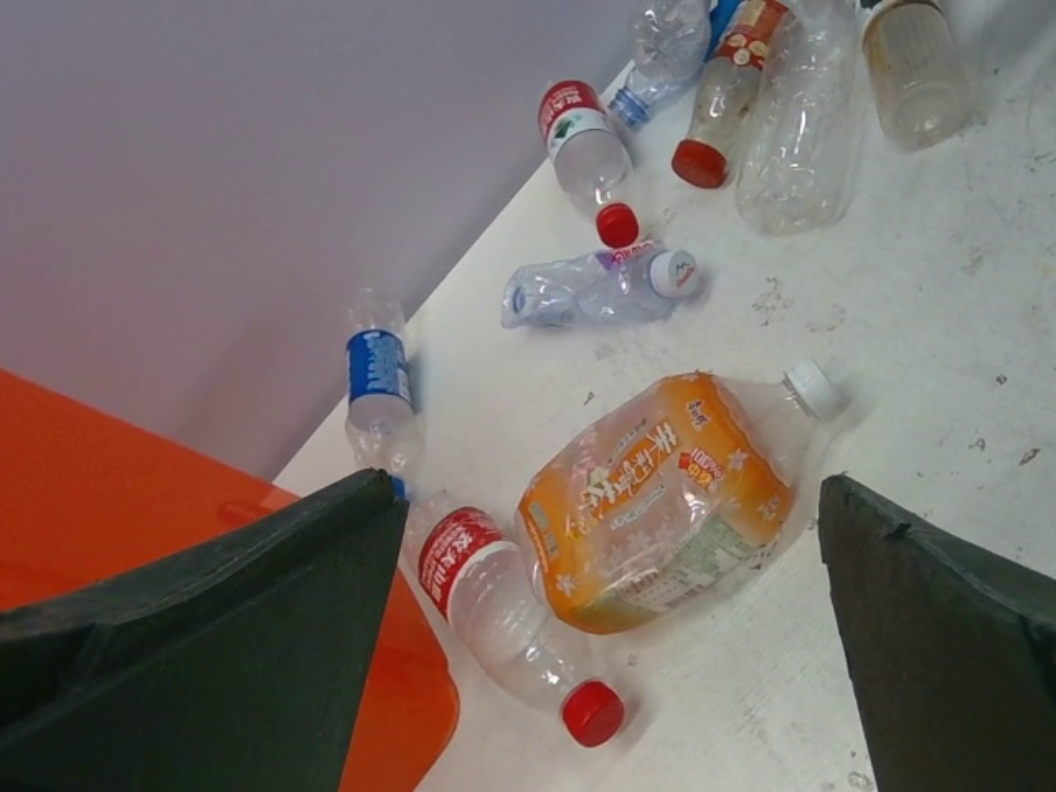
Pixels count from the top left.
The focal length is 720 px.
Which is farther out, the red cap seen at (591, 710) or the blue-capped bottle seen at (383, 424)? The blue-capped bottle is farther.
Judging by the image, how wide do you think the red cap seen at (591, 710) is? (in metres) Something like 0.031 metres.
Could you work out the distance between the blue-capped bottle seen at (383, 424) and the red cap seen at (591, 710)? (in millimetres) Estimated: 348 millimetres.
